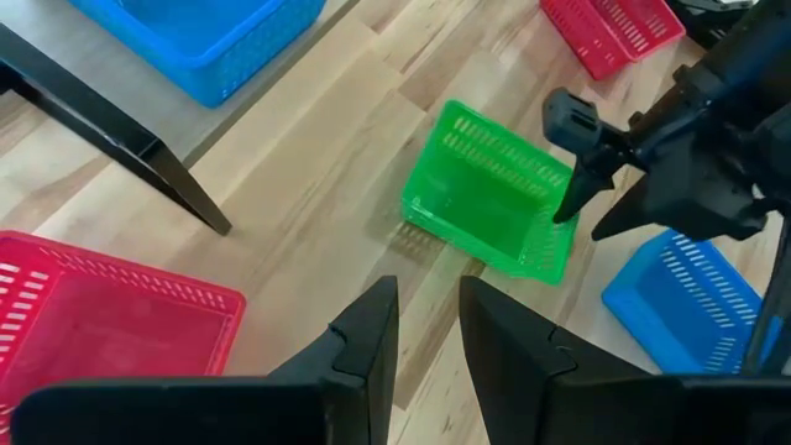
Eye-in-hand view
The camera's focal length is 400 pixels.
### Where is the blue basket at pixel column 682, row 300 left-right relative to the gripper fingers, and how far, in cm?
right 29.7 cm

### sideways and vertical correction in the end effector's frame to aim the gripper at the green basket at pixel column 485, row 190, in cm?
right 7.7 cm, down 5.0 cm

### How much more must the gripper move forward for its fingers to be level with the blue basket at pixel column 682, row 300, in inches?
11.0 in

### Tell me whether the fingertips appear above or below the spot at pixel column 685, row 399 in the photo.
above

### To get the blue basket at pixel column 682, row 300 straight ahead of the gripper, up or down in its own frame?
down

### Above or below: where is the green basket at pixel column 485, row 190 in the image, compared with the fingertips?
above

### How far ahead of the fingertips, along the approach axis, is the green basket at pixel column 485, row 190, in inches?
11.7 in

